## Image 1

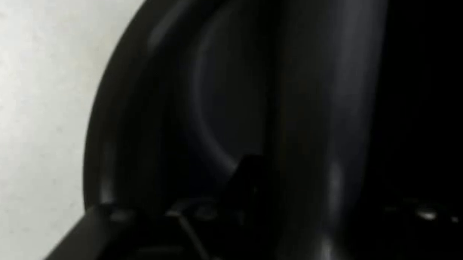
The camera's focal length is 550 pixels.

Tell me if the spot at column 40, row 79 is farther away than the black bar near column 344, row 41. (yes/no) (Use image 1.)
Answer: Yes
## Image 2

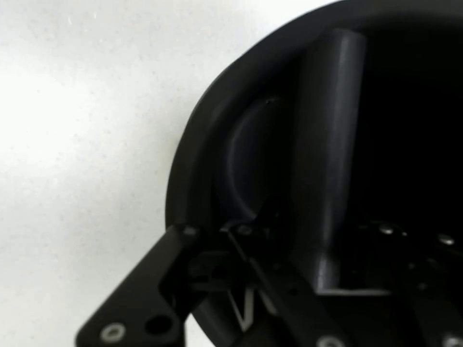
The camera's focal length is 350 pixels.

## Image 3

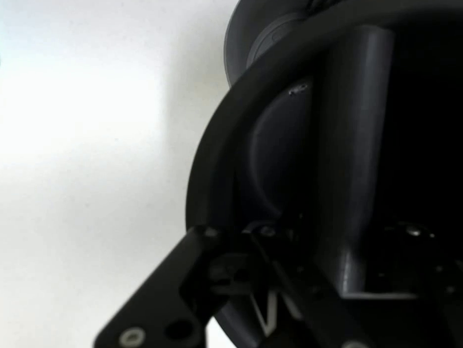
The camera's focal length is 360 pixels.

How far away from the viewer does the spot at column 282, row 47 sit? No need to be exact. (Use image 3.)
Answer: Roughly 13 cm.
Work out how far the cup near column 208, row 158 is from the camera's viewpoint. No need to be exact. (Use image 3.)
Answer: I'd say 15 cm.
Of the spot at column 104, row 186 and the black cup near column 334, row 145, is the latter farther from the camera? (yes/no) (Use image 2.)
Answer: No
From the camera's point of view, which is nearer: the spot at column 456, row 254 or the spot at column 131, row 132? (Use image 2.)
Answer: The spot at column 456, row 254.
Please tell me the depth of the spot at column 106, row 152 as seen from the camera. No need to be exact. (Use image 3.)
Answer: Depth: 49 cm.
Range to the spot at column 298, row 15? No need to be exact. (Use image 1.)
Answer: It's about 13 cm away.
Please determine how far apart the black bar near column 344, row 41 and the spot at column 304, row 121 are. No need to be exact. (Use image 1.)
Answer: My estimate is 2 cm.
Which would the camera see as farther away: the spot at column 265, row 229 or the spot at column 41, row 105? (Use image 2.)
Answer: The spot at column 41, row 105 sits farther back.
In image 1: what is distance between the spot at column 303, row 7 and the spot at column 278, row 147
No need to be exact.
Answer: They're about 3 cm apart.
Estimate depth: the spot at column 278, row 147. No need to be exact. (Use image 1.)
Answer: Looks like 14 cm.
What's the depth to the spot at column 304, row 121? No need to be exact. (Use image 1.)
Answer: Depth: 13 cm.
